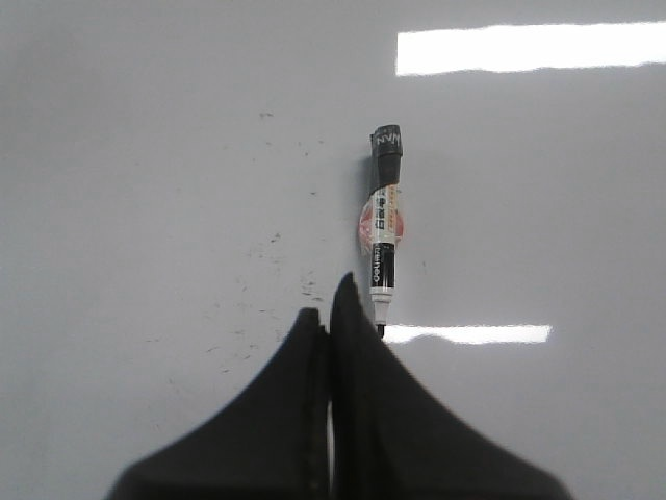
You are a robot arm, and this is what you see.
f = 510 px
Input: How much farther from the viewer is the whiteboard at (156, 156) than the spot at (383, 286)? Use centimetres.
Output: Around 5 cm.
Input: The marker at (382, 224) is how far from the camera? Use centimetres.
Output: Around 32 cm.
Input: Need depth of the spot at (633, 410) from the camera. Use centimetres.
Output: Around 32 cm.
